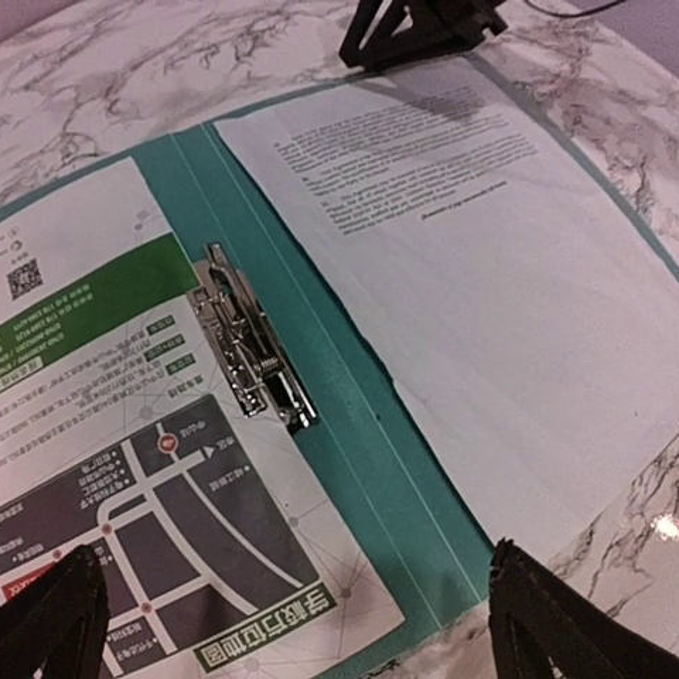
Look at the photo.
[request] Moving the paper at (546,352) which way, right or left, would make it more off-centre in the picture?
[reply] right
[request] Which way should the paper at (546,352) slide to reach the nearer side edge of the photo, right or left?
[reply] right
